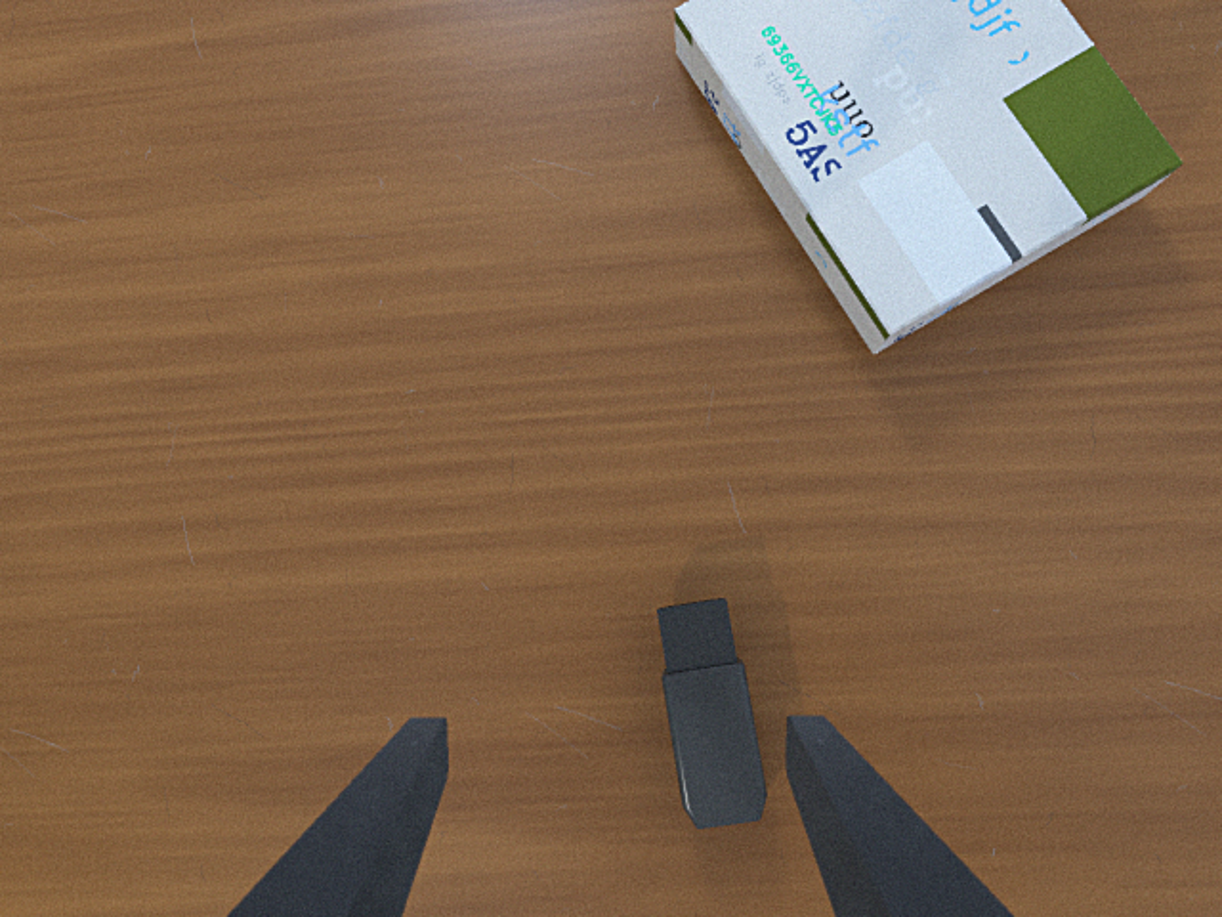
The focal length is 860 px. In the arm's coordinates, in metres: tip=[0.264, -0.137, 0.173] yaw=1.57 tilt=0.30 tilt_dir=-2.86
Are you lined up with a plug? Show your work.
Plug: at (711, 717)
Where the gripper would land: (650, 665)
Gap right in the image ≈ 0.017 m
Gap up in the image ≈ -0.011 m
Image right, in the arm's axes = (cos(yaw), sin(yaw)) = (cos(1.57), sin(1.57)) = (0.001, 1.000)
Image up, in the arm's axes = (-sin(yaw), cos(yaw)) = (-1.000, 0.001)
Move = gap right * image right + gap up * image up = 0.017 * (0.001, 1.000) + (-0.011) * (-1.000, 0.001) = (0.011, 0.017) m
New position = tip + move = (0.264, -0.137) + (0.011, 0.017) = (0.275, -0.120) m
Length of the move = sqrt(0.011^2 + 0.017^2) = 0.02025 m
Lined up (within 0.02 m)? 0.02025 >= 0.02, so no
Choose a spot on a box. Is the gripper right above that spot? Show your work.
Box: at (923, 138)
Where the gripper would land: (650, 665)
Gap right in the image ≈ 0.076 m
Gap up in the image ≈ 0.141 m
Image right, in the arm's axes = (cos(yaw), sin(yaw)) = (cos(1.57), sin(1.57)) = (0.001, 1.000)
Image up, in the arm's axes = (-sin(yaw), cos(yaw)) = (-1.000, 0.001)
Move = gap right * image right + gap up * image up = 0.076 * (0.001, 1.000) + 0.141 * (-1.000, 0.001) = (-0.141, 0.076) m
New position = tip + move = (0.264, -0.137) + (-0.141, 0.076) = (0.123, -0.061) m
Length of the move = sqrt((-0.141)^2 + 0.076^2) = 0.160 m
Lined up (within 0.02 m)? 0.160 >= 0.02, so no
